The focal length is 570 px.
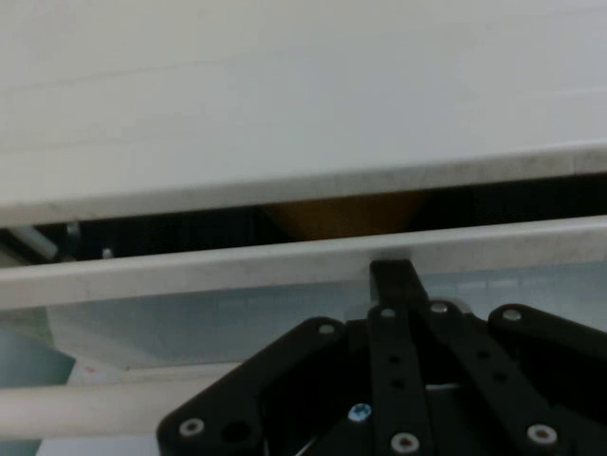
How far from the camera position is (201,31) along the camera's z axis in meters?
0.216

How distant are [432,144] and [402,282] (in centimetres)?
4.3

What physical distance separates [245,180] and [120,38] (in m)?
0.086

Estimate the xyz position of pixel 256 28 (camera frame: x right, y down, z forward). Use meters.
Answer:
(-0.018, -0.073, 0.212)

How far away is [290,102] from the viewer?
193 mm

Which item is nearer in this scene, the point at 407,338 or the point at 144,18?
the point at 407,338

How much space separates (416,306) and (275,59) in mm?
104

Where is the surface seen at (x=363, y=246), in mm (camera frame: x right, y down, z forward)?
(20, 7, 196)

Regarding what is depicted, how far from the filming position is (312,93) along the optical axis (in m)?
0.193

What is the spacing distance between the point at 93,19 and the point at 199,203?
95mm

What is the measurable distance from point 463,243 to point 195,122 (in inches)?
3.92

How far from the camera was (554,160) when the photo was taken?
0.175 meters

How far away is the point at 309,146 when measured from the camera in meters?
0.183

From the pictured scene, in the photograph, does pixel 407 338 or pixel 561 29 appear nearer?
pixel 407 338

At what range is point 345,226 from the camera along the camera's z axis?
40.0 cm

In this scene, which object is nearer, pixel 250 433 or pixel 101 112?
pixel 250 433

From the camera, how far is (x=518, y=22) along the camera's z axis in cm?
19.1

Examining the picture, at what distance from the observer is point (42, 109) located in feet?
0.694

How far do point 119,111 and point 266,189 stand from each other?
6.3 cm

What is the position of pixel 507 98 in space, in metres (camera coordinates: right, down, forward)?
(0.063, -0.040, 0.178)

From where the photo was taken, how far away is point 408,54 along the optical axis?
193mm
